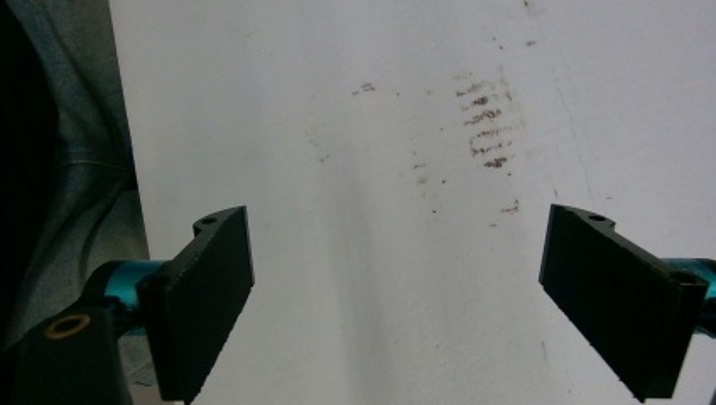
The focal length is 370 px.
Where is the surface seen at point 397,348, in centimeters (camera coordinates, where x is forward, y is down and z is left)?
(23.7, 9.5, -2.6)

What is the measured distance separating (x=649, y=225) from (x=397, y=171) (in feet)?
0.598

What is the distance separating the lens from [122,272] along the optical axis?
0.074m

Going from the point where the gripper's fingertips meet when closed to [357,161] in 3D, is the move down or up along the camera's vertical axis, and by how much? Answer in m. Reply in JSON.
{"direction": "up", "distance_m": 0.034}

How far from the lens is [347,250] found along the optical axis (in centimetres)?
24.3

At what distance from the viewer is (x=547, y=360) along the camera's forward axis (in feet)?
0.792

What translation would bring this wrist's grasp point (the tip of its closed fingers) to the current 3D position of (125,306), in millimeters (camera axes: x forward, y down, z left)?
(-43, 13, 53)

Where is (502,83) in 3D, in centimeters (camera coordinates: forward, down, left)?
(26.3, -8.5, -10.4)

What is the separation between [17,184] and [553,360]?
431 millimetres

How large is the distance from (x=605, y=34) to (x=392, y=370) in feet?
0.943

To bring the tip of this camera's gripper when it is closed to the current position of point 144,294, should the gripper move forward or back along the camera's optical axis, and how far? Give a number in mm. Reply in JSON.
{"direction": "back", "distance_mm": 48}

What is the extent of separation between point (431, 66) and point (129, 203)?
319 mm

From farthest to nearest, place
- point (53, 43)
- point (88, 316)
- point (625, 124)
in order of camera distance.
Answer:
point (53, 43) > point (625, 124) > point (88, 316)

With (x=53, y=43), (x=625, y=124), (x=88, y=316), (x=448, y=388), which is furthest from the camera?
(x=53, y=43)

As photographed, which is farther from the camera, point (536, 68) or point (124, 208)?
point (124, 208)

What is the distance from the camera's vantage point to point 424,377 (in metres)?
0.236

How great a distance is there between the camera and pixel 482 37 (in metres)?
0.266

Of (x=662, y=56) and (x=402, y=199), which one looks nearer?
(x=402, y=199)

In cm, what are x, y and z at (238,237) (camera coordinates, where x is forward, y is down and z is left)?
(9.6, 0.9, 3.1)

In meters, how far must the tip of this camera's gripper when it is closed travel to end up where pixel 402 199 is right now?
0.139

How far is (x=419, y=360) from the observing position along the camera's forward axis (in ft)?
0.778

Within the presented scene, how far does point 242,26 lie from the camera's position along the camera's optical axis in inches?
10.13

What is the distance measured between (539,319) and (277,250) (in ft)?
0.592

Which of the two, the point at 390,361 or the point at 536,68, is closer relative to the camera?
the point at 390,361

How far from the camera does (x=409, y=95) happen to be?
0.258 meters

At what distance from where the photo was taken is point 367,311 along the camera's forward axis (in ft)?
0.785

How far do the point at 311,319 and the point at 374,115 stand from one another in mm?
143
